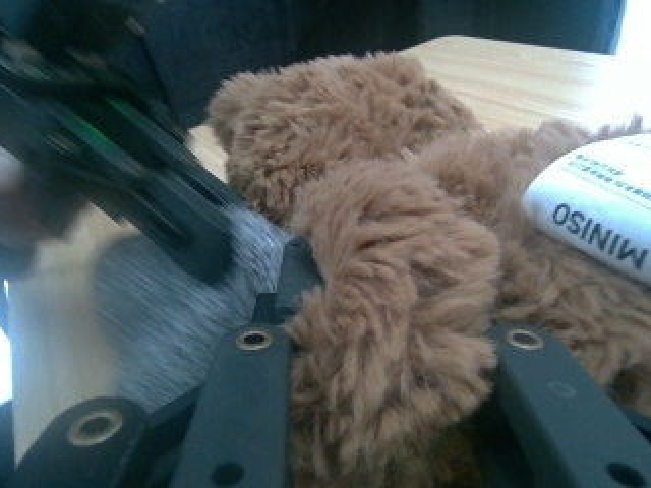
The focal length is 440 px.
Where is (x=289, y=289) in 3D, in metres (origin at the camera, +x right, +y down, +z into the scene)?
(-0.007, 0.009, 0.085)

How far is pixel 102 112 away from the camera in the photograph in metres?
0.178

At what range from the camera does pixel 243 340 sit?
0.239 feet

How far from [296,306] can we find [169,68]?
3.668ft

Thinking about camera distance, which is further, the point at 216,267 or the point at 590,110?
the point at 590,110

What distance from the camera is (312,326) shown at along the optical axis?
2.98 inches

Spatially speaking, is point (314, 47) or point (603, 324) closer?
point (603, 324)

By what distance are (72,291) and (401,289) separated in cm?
28.5

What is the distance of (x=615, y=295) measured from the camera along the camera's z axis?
0.080 meters

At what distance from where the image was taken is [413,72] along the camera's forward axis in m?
0.201

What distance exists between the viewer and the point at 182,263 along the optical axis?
0.528 ft

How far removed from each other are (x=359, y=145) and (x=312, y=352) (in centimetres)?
12.6

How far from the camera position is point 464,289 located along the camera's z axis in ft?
0.253

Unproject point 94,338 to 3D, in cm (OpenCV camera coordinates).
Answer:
(-13.3, 5.5, 25.4)

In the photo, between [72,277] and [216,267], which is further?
[72,277]

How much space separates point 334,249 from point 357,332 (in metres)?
0.017

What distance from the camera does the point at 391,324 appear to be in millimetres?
73
